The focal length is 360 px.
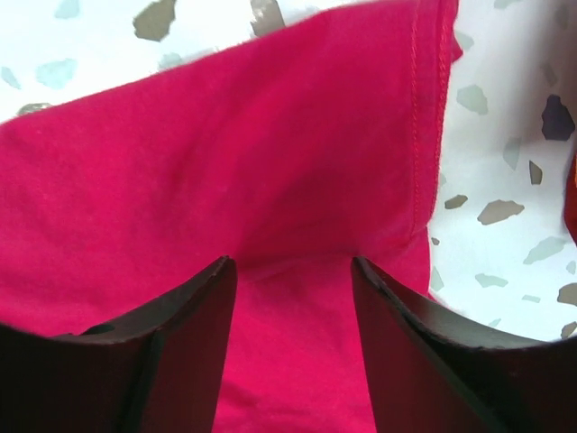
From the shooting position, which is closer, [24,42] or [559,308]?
[24,42]

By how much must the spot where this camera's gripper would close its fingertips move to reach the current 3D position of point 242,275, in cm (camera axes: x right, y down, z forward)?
(-2.4, 0.7, 1.6)

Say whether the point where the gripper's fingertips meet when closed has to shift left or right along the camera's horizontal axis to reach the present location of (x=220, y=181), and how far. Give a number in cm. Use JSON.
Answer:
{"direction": "left", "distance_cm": 3.0}

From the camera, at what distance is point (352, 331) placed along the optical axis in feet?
0.60

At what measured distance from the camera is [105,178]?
0.479ft

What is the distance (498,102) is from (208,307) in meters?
0.14

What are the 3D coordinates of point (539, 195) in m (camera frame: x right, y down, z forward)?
(0.112, -0.012, 0.161)

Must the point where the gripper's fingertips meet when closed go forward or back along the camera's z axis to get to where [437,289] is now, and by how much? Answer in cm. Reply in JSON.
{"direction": "forward", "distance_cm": 3.4}

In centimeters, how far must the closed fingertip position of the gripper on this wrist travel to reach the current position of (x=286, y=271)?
1.9

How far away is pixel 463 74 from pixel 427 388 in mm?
122

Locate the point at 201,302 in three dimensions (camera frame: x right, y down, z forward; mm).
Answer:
(-26, 22, 97)

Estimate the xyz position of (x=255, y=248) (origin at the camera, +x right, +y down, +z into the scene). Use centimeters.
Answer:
(-1.8, 1.2, 15.9)

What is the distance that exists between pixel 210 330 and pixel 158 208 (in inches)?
2.68

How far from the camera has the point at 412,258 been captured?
16.7 cm

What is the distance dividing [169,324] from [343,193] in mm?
92

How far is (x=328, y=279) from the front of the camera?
16.9 cm

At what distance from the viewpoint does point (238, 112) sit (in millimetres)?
136

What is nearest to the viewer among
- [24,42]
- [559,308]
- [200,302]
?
[200,302]

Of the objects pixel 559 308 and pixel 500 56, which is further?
pixel 559 308

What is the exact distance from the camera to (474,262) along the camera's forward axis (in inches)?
6.96

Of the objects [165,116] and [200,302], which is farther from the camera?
[165,116]

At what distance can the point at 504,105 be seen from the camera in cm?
14.3

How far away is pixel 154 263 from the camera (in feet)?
0.54

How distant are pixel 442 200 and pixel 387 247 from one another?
3.3cm

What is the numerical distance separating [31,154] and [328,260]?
0.13 metres

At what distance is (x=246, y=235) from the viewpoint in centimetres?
15.7

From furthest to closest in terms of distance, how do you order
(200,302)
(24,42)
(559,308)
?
(559,308) → (24,42) → (200,302)
